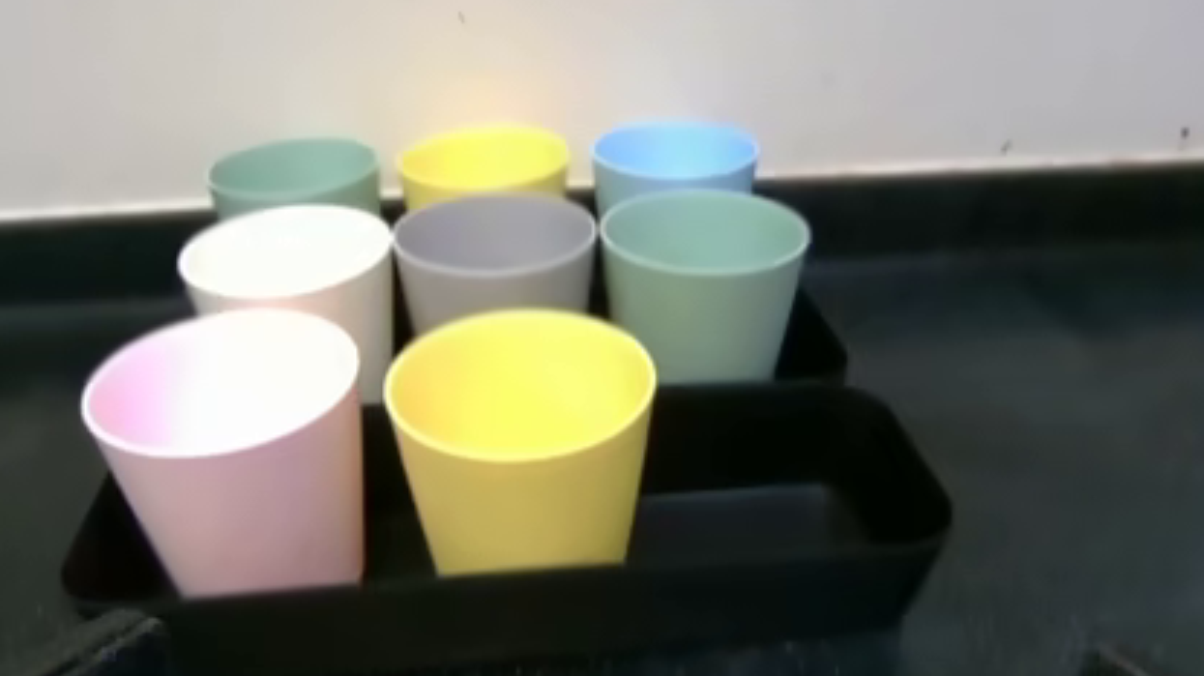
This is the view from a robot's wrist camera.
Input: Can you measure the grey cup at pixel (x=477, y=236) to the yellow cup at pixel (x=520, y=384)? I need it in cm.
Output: about 10.6 centimeters
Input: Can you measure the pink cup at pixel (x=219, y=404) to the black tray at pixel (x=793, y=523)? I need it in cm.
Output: about 19.8 centimeters
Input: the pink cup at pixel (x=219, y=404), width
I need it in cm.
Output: about 6.6 centimeters
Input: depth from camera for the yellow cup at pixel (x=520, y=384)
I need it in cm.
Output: about 29.7 centimeters
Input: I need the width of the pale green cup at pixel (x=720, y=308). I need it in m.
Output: about 0.066 meters
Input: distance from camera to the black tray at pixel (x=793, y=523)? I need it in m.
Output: about 0.331 meters
